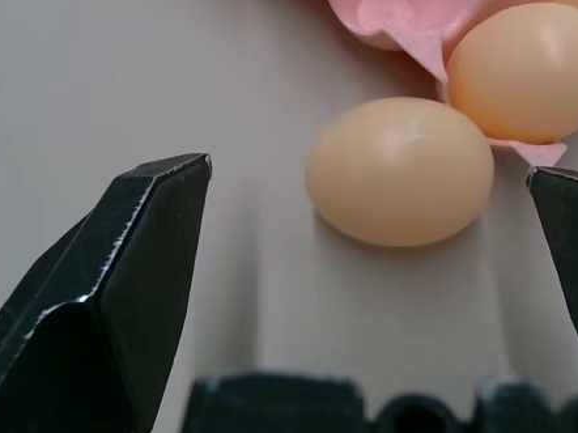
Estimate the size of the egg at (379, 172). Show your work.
Physical size ≈ 4.5 cm
Edges: (306, 172), (492, 172)
Size in pixels = 492 − 306 = 186 px
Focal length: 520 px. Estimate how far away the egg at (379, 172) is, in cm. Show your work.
Depth = focal length × physical size / size in pixels = 520 × 4.5 / 186 = 12.6 cm
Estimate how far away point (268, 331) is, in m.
0.125
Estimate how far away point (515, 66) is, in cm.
13.0
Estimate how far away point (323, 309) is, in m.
0.128
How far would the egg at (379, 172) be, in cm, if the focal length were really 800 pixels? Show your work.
Depth = focal length × physical size / size in pixels = 800 × 4.5 / 186 = 19.4 cm
